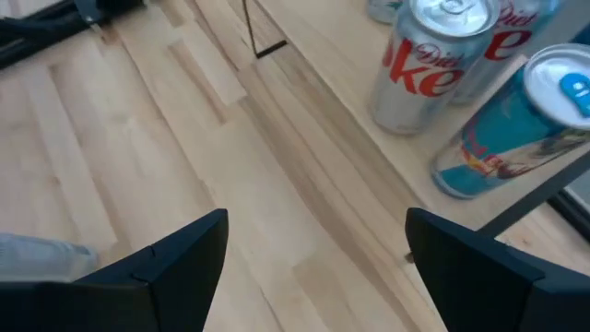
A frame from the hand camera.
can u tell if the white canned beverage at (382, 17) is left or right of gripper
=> Right.
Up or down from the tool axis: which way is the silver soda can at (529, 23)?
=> Up.
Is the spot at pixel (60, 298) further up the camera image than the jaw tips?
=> No.
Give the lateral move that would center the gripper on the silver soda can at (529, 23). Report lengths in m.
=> 0.154 m right.
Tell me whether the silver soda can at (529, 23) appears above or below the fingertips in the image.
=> Above.
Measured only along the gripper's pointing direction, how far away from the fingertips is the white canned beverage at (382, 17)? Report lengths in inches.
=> 10.9 in.
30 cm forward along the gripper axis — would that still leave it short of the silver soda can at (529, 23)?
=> No.
